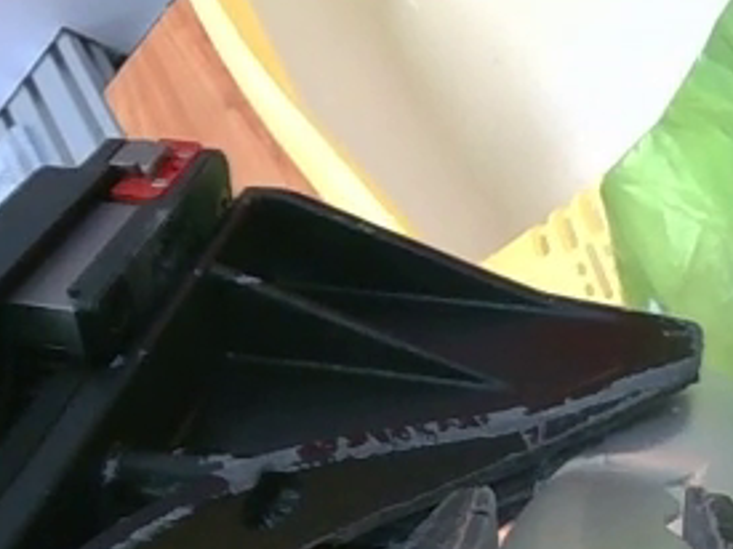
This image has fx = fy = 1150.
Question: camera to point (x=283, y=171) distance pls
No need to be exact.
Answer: 26 inches

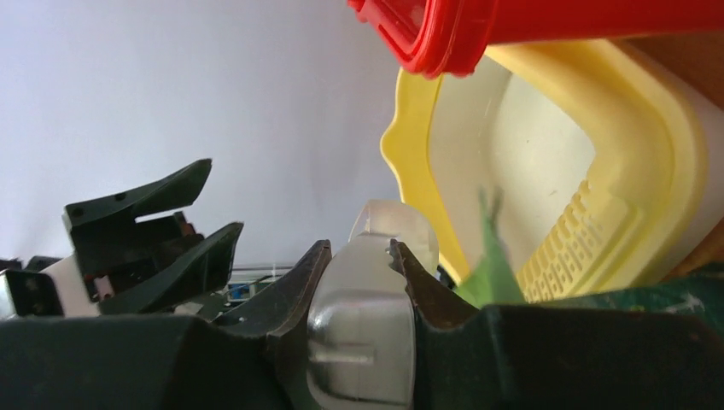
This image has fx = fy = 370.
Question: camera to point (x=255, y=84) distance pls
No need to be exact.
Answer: 24 inches

